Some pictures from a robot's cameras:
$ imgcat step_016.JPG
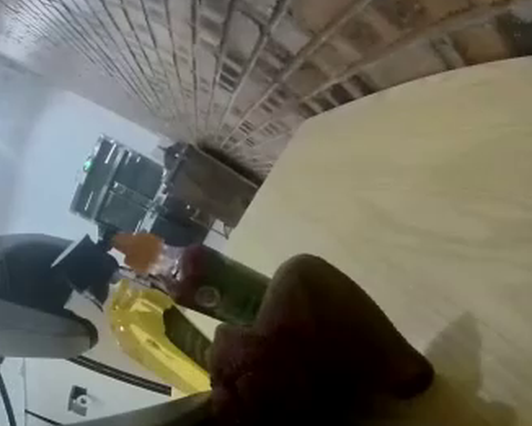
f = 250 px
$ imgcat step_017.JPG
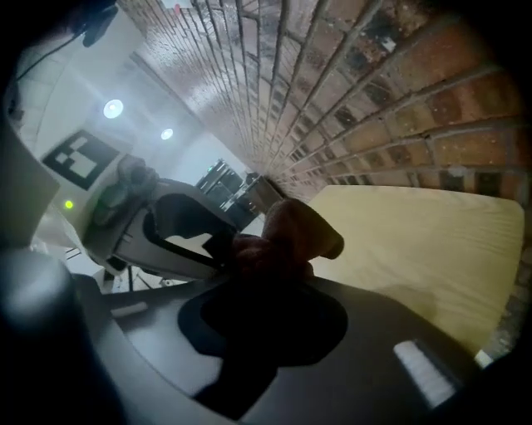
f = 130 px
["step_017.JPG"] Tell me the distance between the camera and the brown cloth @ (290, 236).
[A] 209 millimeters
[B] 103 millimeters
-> B
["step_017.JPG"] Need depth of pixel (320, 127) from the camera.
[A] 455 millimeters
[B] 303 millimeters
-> B
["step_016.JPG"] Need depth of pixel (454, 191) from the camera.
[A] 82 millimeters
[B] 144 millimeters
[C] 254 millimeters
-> B
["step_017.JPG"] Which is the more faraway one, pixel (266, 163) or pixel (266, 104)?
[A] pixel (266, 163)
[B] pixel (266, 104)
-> A
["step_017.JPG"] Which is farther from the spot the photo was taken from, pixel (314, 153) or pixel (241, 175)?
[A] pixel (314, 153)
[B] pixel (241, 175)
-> B
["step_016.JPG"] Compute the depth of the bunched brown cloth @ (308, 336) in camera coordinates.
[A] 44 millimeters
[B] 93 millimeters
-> B
